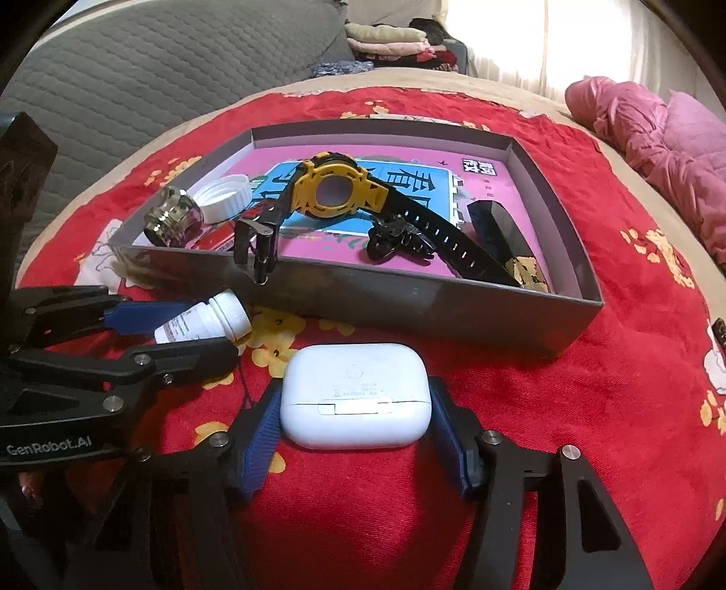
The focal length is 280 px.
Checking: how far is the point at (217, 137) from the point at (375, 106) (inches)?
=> They're about 11 in apart.
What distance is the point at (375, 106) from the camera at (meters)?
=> Depth: 0.35 m.
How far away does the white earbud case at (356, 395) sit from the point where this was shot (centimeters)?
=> Approximately 10 cm.
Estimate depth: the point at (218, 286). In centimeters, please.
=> Approximately 13 cm.
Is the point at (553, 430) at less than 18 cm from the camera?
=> Yes
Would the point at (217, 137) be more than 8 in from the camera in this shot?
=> Yes
